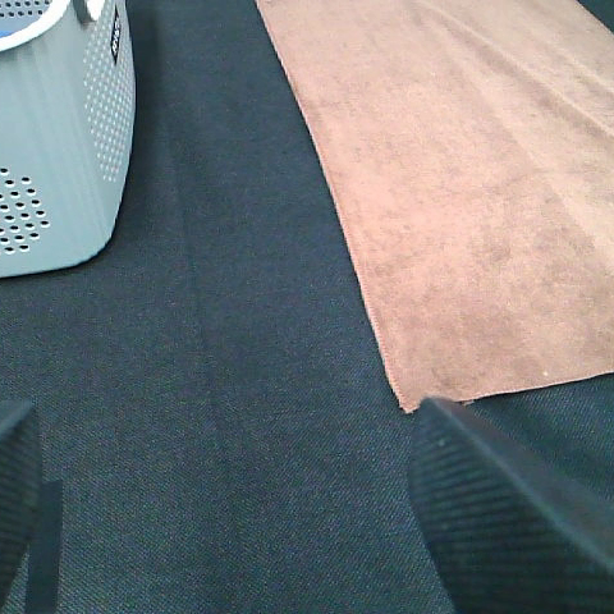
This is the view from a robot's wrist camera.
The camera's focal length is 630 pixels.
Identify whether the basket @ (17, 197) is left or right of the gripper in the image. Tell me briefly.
Left for the basket.
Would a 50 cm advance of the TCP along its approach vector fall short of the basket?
no
